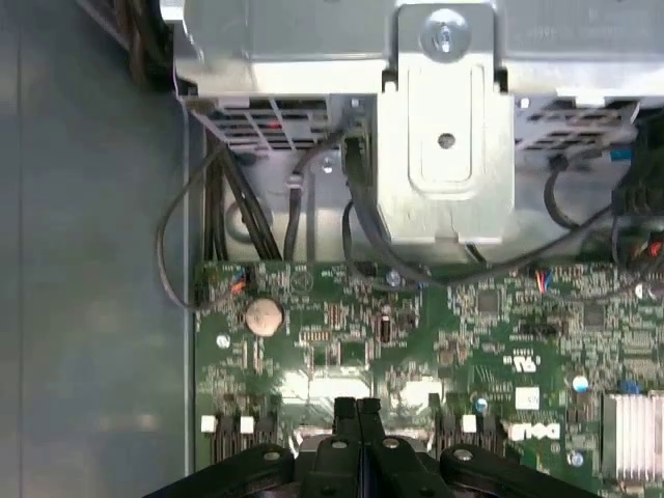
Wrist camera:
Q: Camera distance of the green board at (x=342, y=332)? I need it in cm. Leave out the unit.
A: 23
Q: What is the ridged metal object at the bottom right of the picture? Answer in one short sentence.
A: It is a silver heat sink with fins.
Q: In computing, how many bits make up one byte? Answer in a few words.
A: Eight bits
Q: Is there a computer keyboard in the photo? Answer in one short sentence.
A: No, there is no keyboard in the photo.
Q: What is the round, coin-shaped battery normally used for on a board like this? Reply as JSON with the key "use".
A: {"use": "keeping the clock and settings powered when the computer is off"}
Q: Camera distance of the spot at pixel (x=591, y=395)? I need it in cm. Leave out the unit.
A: 22
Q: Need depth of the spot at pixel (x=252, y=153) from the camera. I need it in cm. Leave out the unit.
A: 24
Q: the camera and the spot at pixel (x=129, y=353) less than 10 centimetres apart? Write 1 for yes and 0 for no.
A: 0
